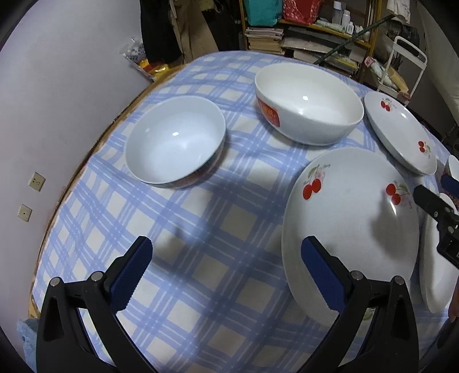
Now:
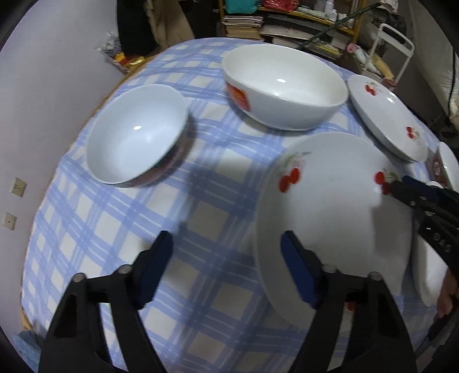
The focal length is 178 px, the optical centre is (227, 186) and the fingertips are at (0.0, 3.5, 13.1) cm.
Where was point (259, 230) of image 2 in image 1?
[285, 233]
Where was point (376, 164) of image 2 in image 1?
[388, 177]
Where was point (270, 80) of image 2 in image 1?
[296, 97]
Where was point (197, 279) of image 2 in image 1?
[225, 274]
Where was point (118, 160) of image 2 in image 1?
[154, 163]
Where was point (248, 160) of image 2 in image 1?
[276, 170]
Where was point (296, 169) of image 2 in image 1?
[317, 179]
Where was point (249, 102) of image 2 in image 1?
[278, 119]
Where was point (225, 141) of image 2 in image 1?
[255, 152]
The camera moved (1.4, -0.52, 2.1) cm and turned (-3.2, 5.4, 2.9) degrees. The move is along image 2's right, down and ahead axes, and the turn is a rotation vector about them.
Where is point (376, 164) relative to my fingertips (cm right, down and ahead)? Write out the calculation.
Match in image 1: (388, 177)
Lens distortion: too large to triangulate
Estimated depth: about 15.2 cm
Right of the camera: about 17.6 cm
Down from the camera: about -2.7 cm
Offset = (right, down, depth) - fingertips = (17.6, -2.7, 15.2) - (0.0, 3.5, 13.1) = (17.6, -6.2, 2.1) cm
If I closed now, would that point be between the fingertips? no
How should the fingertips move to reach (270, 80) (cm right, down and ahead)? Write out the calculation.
Match in image 1: (296, 97)
Lens distortion: too large to triangulate
Estimated depth: about 19.5 cm
Right of the camera: about 5.6 cm
Down from the camera: about -13.8 cm
Offset = (right, down, depth) - fingertips = (5.6, -13.8, 19.5) - (0.0, 3.5, 13.1) = (5.6, -17.3, 6.4) cm
If I closed now, would that point be between the fingertips? no
